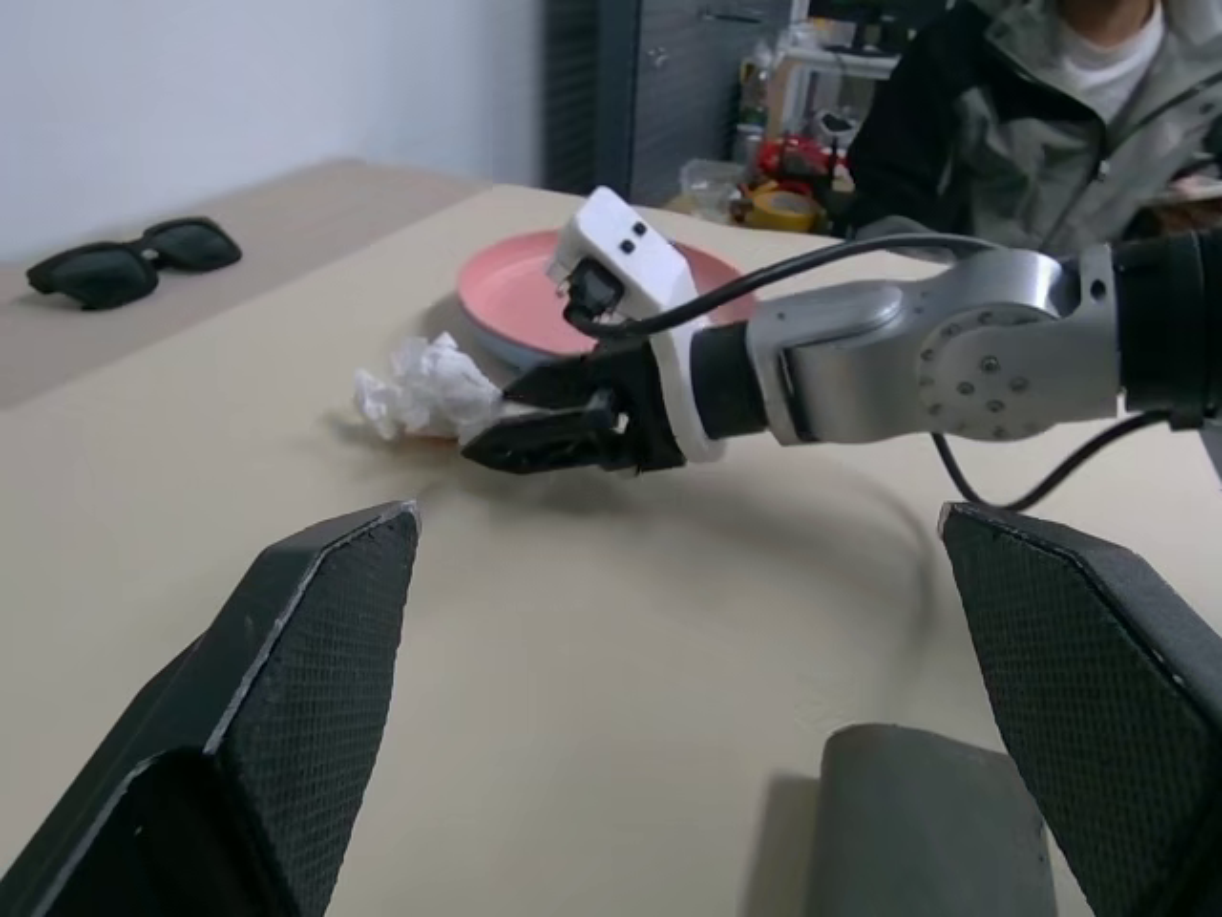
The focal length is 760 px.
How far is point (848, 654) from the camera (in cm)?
28.1
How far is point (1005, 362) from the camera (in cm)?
24.7
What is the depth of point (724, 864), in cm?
21.3
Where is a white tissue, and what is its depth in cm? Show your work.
Position in the image: (434, 396)
Endpoints: (379, 433), (470, 360)
Apparent span = √((470 − 379)² + (433 − 360)²) = 117 px
True span ≈ 5.6 cm
Distance from the camera = focal length × true span ÷ apparent span = 760 × 5.6 ÷ 117 = 36.4 cm
